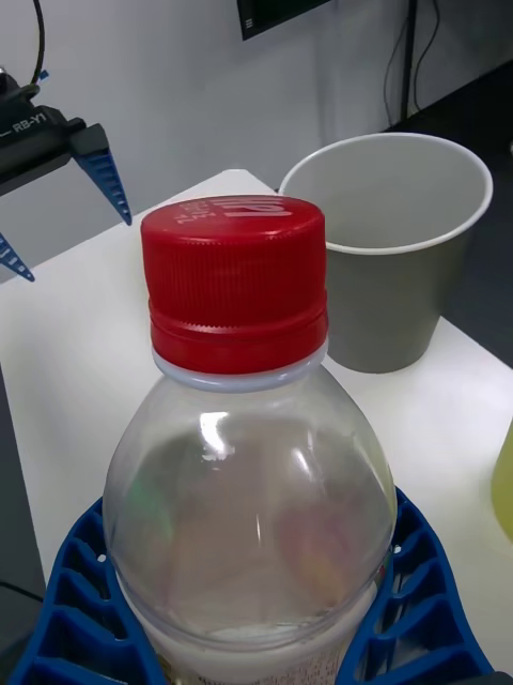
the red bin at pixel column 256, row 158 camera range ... Red bin not found
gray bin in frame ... Yes
